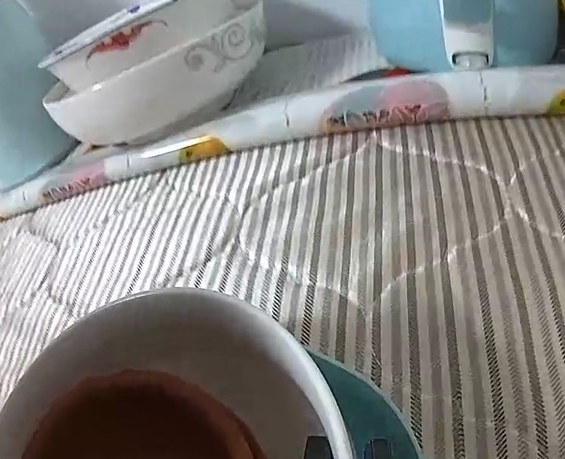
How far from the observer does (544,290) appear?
0.177m

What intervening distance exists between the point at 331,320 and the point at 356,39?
313mm

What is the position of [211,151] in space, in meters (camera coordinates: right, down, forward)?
(-0.049, -0.055, 0.315)

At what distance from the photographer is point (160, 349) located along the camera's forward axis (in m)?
0.135

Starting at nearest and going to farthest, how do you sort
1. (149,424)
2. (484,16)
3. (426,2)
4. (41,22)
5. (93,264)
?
(149,424) < (484,16) < (426,2) < (93,264) < (41,22)

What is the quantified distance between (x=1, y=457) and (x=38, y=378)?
0.095 feet

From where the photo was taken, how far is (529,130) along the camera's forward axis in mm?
254

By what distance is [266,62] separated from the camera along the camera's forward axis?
427 millimetres

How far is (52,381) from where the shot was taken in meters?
0.130

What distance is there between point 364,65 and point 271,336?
314 mm

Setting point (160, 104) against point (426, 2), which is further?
point (160, 104)

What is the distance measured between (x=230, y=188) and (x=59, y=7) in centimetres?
34.5

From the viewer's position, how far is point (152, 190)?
12.89 inches

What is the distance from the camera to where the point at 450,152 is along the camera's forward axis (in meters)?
0.258

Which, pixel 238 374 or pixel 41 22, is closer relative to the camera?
pixel 238 374

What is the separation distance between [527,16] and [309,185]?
190 mm

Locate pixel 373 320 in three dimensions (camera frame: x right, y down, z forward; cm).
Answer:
(3.9, 3.9, 19.6)

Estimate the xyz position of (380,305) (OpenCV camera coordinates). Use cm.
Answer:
(4.3, 3.3, 20.0)

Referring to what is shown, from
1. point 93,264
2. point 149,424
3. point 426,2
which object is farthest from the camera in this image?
point 93,264

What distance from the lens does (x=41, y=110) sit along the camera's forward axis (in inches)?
15.75

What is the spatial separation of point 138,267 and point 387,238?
5.86 inches

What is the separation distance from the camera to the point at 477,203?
0.225 metres
